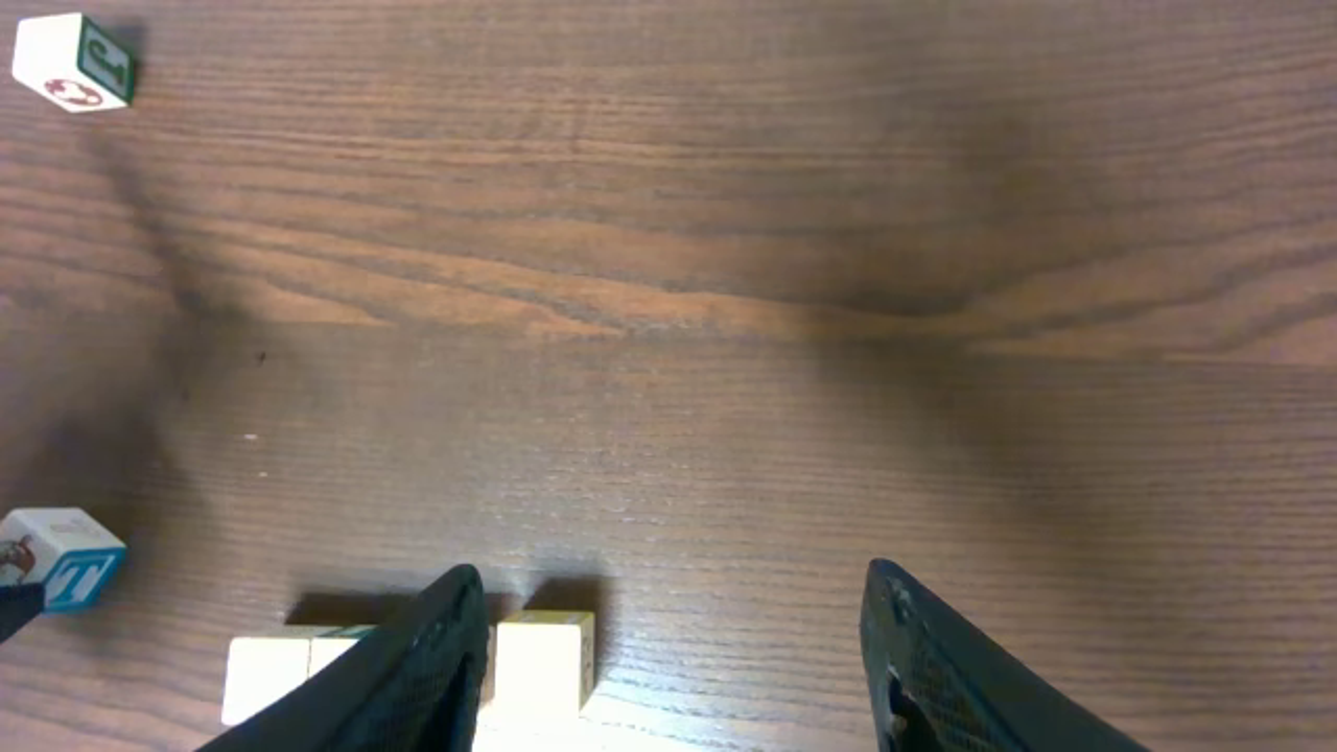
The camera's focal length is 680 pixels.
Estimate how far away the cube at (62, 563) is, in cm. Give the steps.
True span: about 4.0 cm
Opposite edges: (62, 508), (62, 611)
Span in pixels = 611 - 508 = 103 px
Depth = focal length * true span / span in pixels = 680 * 4.0 / 103 = 26.4 cm
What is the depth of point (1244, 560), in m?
0.249
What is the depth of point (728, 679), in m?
0.256
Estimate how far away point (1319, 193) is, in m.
0.273
